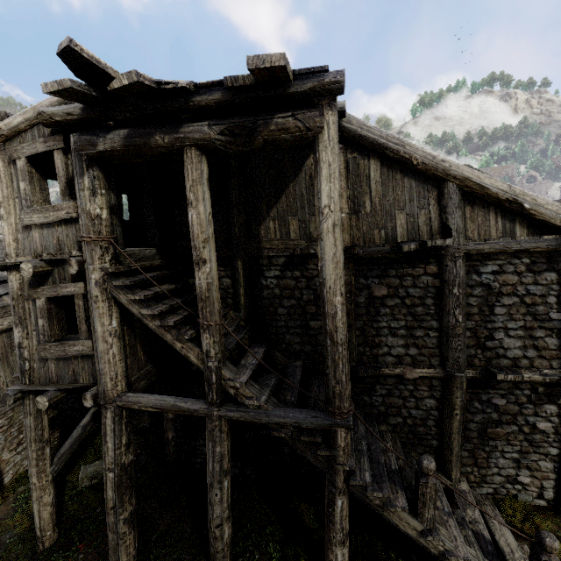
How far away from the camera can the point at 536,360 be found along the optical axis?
6.18 meters

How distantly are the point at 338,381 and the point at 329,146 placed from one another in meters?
3.83

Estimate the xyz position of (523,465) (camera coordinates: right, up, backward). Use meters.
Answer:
(5.72, -4.34, -6.59)

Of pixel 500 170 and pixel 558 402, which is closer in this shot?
pixel 558 402

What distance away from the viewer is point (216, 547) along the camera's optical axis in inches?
224

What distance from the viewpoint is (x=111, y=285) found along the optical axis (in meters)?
5.50

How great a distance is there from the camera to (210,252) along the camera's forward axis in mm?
4996

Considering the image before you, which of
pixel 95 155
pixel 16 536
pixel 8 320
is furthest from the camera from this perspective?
pixel 8 320

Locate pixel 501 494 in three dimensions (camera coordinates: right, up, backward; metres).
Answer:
(5.38, -5.21, -6.82)

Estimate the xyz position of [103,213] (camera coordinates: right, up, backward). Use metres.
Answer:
(-3.41, 1.30, -5.42)

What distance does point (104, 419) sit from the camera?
229 inches

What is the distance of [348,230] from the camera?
6.50 m

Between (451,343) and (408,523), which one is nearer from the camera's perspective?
(408,523)

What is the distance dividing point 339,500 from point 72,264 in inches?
262

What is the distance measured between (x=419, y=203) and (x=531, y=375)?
14.7 ft

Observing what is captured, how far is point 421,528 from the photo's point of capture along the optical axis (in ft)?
16.1

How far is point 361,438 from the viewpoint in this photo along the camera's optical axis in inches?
233

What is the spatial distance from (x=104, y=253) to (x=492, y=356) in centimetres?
853

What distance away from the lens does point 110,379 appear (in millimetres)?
5672

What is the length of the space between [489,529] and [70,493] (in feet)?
35.9

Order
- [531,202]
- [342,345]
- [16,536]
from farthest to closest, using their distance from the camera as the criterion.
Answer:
[16,536] > [531,202] > [342,345]

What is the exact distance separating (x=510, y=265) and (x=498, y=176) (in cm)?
7256

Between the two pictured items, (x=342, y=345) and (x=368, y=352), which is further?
(x=368, y=352)
